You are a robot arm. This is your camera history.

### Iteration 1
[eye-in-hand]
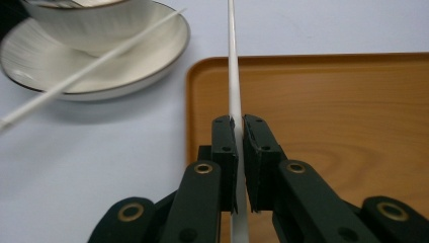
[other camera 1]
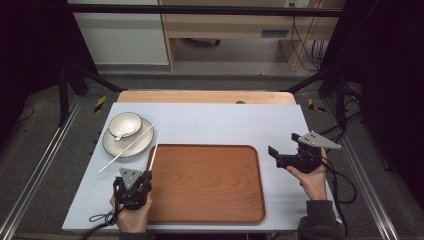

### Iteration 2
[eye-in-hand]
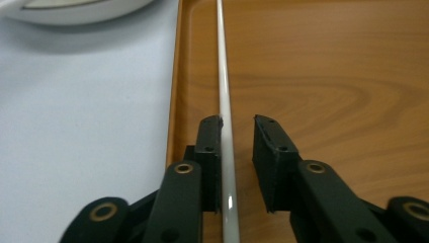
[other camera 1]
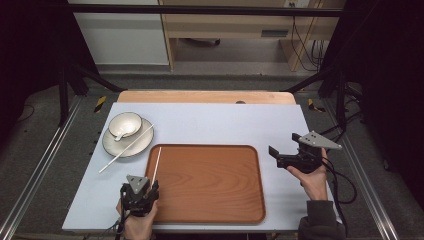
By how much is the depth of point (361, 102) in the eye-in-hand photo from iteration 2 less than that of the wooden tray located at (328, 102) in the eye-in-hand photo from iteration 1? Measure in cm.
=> 7.9 centimetres
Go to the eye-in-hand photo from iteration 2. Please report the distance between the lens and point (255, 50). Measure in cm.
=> about 15.9 centimetres
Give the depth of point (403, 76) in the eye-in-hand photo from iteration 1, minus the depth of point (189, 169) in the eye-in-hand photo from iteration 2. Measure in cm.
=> 17.5 centimetres
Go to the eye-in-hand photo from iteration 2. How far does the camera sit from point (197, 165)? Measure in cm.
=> about 7.1 centimetres
